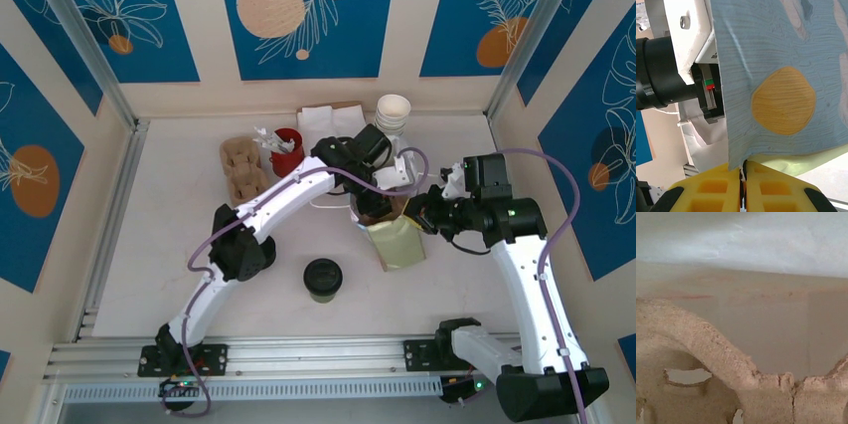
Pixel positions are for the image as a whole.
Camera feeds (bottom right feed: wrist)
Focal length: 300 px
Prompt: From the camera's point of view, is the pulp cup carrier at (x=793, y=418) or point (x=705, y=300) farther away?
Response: point (x=705, y=300)

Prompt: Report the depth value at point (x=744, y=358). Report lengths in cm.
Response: 7.4 cm

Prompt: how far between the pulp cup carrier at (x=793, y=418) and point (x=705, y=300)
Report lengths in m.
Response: 0.196 m

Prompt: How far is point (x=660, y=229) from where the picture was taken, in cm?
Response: 27.2 cm

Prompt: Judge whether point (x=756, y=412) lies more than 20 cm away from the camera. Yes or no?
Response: no

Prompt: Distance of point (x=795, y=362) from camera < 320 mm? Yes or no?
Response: yes

